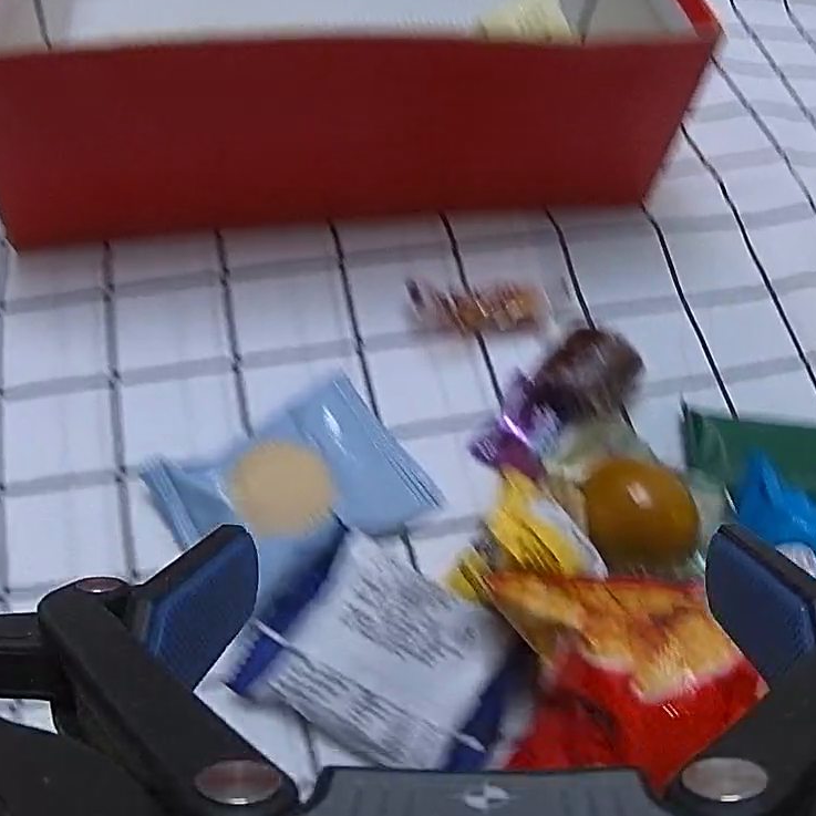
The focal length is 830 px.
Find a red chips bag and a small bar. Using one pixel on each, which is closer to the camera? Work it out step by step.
Red chips bag: pixel (626, 663), depth ≈ 20.6 cm
Small bar: pixel (483, 306), depth ≈ 32.4 cm
Comparison: 20.6 < 32.4
Answer: red chips bag
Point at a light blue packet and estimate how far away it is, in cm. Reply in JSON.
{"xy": [293, 470], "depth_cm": 26.8}
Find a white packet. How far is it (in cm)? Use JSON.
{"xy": [369, 647], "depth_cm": 23.9}
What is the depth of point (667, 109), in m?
0.322
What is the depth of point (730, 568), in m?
0.124
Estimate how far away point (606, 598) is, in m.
0.226
